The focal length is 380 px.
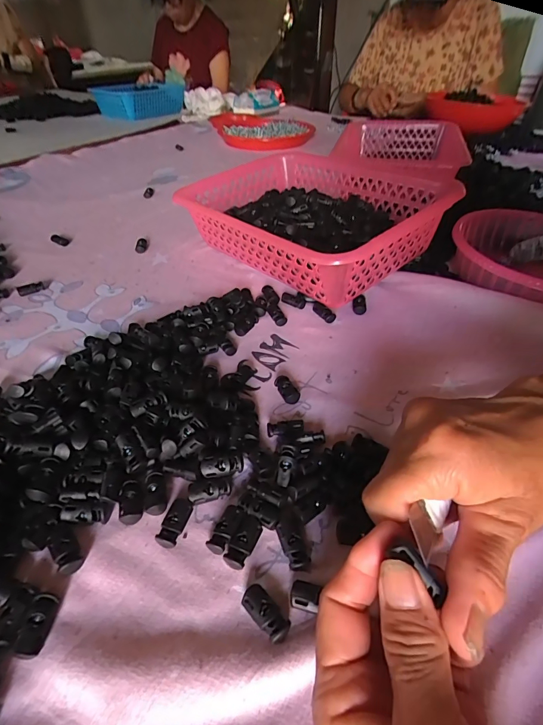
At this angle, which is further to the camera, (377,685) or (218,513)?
(218,513)

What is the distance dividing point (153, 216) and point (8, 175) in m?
0.376

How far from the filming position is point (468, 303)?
0.393 m

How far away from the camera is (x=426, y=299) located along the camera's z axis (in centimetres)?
41.0

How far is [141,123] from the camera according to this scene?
3.716ft

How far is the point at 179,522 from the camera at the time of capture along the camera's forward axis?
0.764ft

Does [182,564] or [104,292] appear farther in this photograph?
[104,292]

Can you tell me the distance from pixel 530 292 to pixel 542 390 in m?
0.202

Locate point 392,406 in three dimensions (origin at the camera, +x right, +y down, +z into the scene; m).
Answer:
(0.098, 0.036, 0.307)

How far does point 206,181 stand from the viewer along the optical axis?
0.501 m

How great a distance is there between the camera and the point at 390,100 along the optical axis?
41.94 inches

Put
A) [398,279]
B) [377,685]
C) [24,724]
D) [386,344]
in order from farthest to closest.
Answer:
1. [398,279]
2. [386,344]
3. [24,724]
4. [377,685]

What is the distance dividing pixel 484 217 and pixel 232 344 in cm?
34.3

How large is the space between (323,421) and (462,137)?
30.62 inches

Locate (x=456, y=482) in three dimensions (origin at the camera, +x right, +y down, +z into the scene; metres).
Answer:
(0.082, 0.053, 0.168)

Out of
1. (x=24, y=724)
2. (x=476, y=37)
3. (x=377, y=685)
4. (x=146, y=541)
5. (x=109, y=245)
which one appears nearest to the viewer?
(x=377, y=685)

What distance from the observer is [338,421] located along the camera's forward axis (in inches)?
11.70

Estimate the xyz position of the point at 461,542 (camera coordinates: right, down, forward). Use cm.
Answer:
(8.2, 7.8, 16.4)

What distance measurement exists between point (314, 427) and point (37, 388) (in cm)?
20.7

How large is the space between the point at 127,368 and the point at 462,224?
403 mm

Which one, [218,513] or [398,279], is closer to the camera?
[218,513]

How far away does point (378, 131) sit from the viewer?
758 mm

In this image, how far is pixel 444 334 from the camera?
378mm
